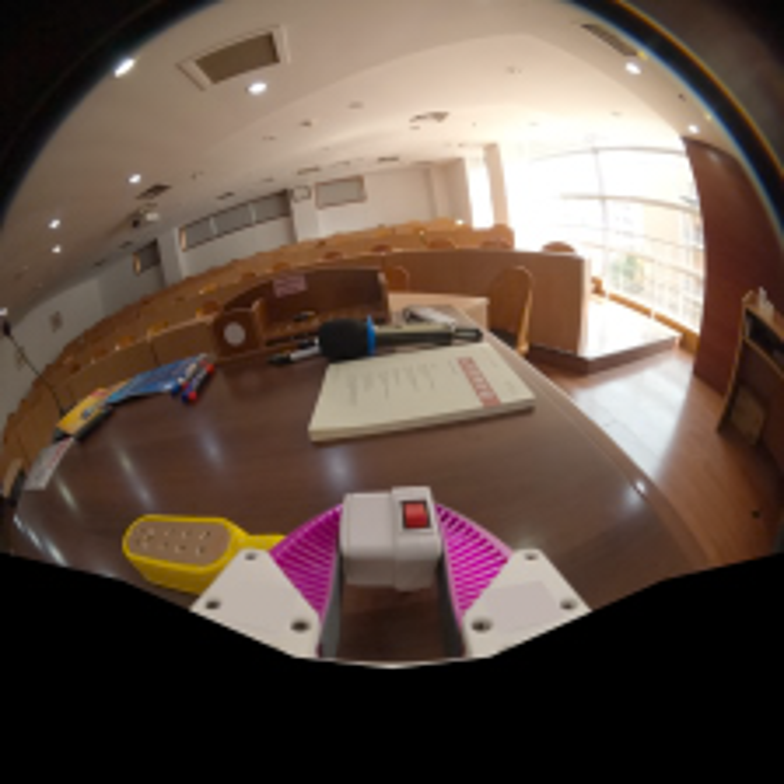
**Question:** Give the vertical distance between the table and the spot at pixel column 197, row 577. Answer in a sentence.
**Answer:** Its height is 3.0 centimeters.

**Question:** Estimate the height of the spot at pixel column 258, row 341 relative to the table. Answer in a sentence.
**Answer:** It's 2.9 centimeters up.

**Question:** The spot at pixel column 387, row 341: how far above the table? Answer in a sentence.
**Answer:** It's 2.4 centimeters up.

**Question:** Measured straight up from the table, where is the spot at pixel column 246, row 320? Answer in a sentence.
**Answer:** Its height is 8.0 centimeters.

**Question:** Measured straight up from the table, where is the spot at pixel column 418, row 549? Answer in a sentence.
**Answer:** It's 9.4 centimeters up.

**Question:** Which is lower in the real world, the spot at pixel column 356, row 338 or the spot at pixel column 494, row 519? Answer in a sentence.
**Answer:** It's the spot at pixel column 494, row 519.

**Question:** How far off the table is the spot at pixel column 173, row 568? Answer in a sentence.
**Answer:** It's 3.5 centimeters up.

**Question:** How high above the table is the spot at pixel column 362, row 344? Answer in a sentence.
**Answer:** It's 3.1 centimeters up.

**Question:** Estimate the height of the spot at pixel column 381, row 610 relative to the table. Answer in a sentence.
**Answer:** It's 0.0 centimeters up.

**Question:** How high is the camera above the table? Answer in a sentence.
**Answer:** The camera is at 20.0 centimeters.

